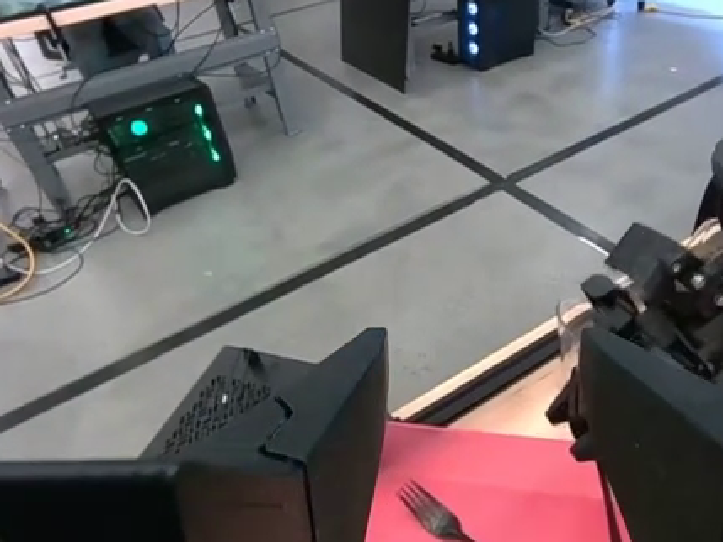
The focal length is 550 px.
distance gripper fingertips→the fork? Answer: It measures 0.400 meters.
